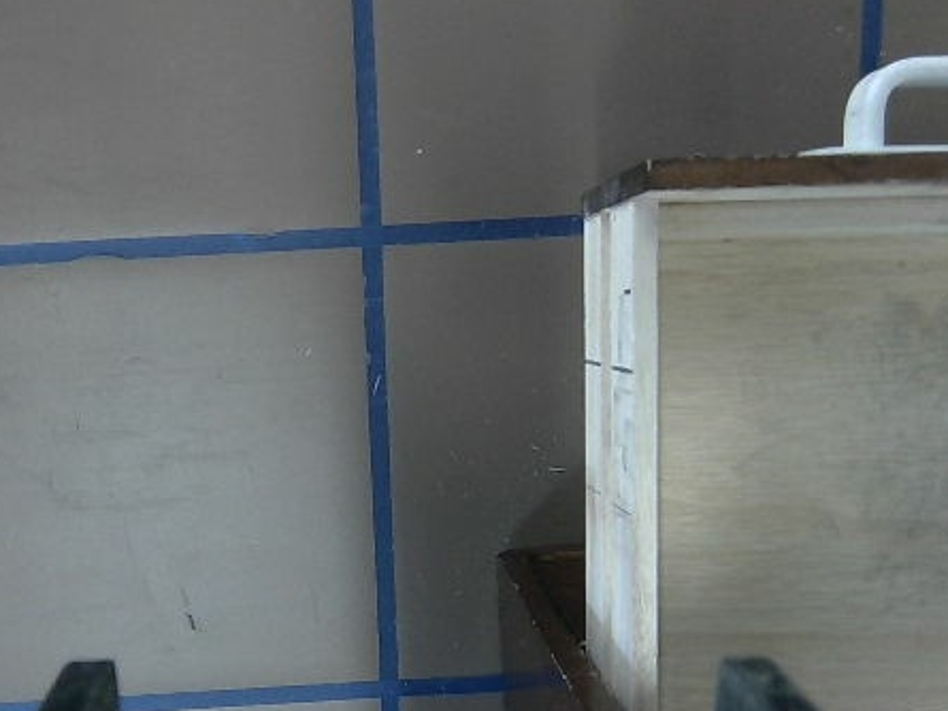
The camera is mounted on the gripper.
**left shift needed to align gripper with the spot at (797,454)?**
nope

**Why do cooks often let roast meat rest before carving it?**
Resting helps the meat keep more of its juices when it is cut.

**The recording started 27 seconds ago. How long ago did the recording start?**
27 seconds ago

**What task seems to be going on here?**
Possibly approaching a box-like object with a gripper

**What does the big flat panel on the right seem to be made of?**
It seems to be made of light-coloured wood.

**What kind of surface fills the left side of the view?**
A grey surface marked with blue lines

